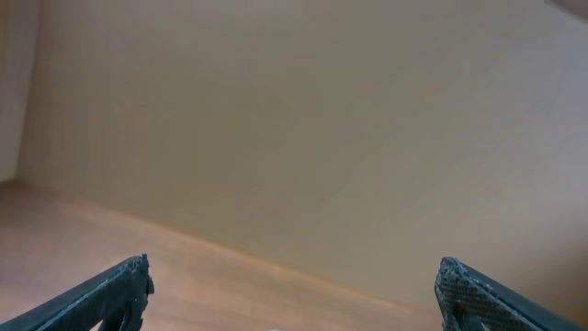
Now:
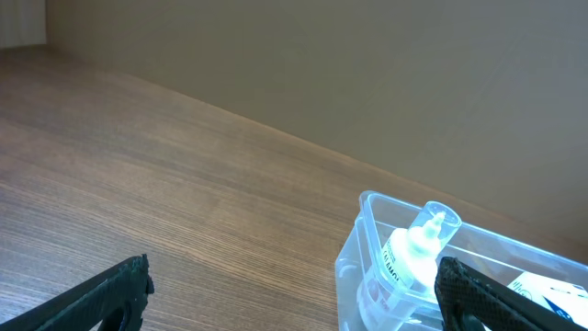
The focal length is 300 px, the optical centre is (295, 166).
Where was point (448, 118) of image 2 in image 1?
[356, 235]
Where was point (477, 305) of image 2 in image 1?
on the gripper
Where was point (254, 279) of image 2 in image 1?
out of view
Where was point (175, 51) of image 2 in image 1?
[129, 188]
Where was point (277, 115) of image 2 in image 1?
[217, 236]
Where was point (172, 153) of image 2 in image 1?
hidden
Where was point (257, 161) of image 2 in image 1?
[196, 288]
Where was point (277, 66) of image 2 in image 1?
[216, 199]
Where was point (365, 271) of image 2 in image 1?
out of view
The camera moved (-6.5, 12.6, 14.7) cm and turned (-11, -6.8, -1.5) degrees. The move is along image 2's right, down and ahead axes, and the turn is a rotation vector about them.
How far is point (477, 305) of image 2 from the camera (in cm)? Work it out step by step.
In image 1: it moves with the camera, so can't triangulate
Depth ≈ 7.4 cm
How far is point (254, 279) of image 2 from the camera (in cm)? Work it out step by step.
In image 1: out of view, so can't triangulate
Depth ≈ 29.4 cm
